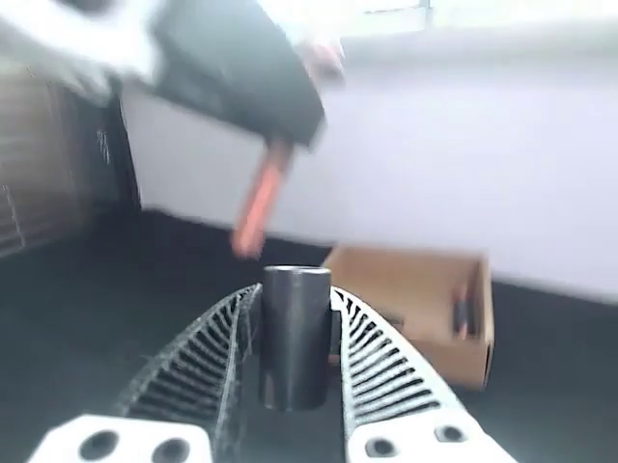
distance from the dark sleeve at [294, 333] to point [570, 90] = 391 mm
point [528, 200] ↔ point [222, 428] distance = 431 mm
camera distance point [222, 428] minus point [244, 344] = -27 mm
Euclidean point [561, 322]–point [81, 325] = 502 mm
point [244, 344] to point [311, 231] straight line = 487 mm
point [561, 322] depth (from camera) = 421 mm
